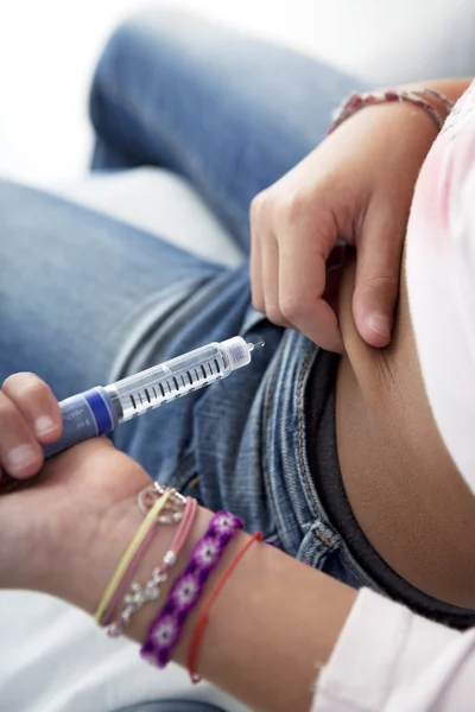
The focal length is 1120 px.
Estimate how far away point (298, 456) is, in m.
0.451
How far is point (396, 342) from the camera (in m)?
0.415
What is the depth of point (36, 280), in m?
0.538
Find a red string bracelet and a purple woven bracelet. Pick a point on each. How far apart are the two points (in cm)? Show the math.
Red string bracelet: pixel (210, 605), depth ≈ 37.5 cm
Purple woven bracelet: pixel (189, 589), depth ≈ 37.5 cm
Difference in the image plane ≈ 0.9 cm
Depth difference = 37.5 − 37.5 = 0.0 cm
Distance = √(difference in the image plane² + depth difference²) = √(0.9² + 0.0²) = 0.9 cm
